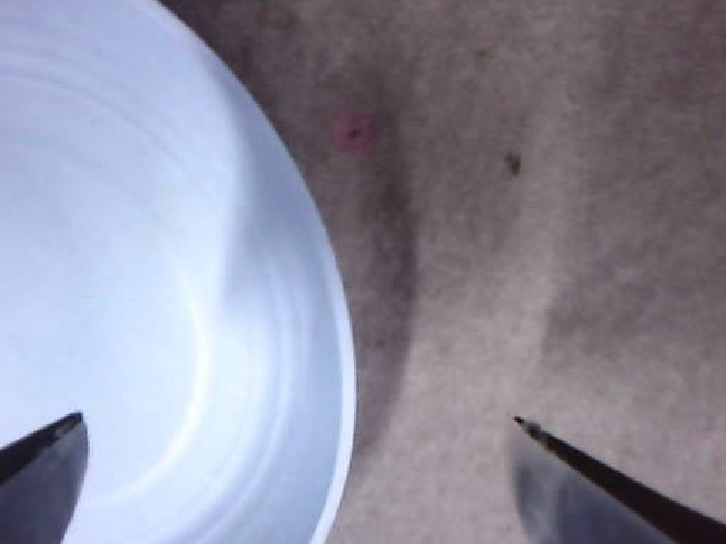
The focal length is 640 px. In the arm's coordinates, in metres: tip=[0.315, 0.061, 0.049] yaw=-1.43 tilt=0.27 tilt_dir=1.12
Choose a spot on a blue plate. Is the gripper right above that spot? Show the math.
Blue plate: pixel (54, 294)
Going straight down, the gripper lands at: (332, 385)
Offset right in the image ≈ -0.085 m
Offset up in the image ≈ 0.016 m
Image right, in the arm's axes = (cos(yaw), sin(yaw)) = (cos(-1.43), sin(-1.43)) = (0.140, -0.990)
Image up, in the arm's axes = (-sin(yaw), cos(yaw)) = (0.990, 0.140)
Move = offset right * image right + offset up * image up = -0.085 * (0.140, -0.990) + 0.016 * (0.990, 0.140) = (0.004, 0.086) m
Target = tip + move = (0.315, 0.061) + (0.004, 0.086) = (0.319, 0.147) m
Length of the move = sqrt(0.004^2 + 0.086^2) = 0.086 m
Lined up (within 0.02 m)? 0.086 >= 0.02, so no
